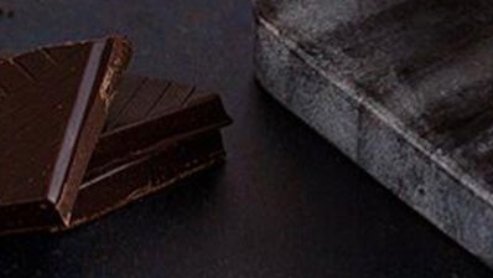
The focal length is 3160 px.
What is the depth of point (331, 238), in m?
0.49
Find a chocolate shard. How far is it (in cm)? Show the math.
Location: (150, 144)
Edges: (68, 225), (211, 92)
Apparent size = sqrt((211 - 68)^2 + (225 - 92)^2) = 195 px
Physical size: about 3.1 cm
Distance from the camera = focal length * physical size / apparent size = 3160 * 3.1 / 195 = 50.2 cm
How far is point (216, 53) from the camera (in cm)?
54.0
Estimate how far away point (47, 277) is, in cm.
48.4
